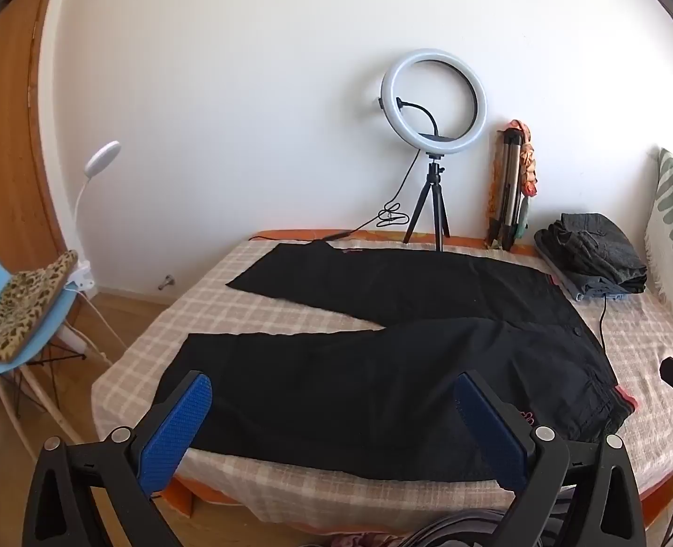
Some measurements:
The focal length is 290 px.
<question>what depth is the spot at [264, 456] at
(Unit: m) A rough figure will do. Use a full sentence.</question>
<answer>The depth of the spot at [264, 456] is 0.24 metres.</answer>
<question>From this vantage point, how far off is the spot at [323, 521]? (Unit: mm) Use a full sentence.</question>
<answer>The distance from the camera to the spot at [323, 521] is 232 millimetres.</answer>
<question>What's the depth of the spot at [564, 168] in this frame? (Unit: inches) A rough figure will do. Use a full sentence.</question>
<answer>The z-distance from the camera to the spot at [564, 168] is 21 inches.</answer>
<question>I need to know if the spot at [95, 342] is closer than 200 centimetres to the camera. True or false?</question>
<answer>True</answer>
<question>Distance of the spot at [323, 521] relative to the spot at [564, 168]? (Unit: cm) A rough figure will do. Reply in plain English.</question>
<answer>Straight-line distance, the spot at [564, 168] to the spot at [323, 521]: 89 centimetres.</answer>
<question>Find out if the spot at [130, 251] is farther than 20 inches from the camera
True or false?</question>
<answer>True</answer>
